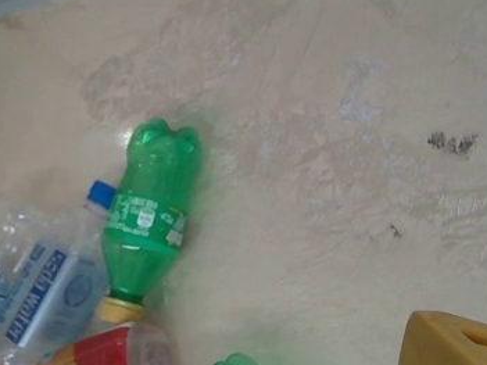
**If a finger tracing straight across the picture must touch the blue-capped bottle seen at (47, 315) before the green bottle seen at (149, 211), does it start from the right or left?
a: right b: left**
b

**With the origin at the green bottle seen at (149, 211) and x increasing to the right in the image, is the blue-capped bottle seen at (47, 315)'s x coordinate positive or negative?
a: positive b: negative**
b

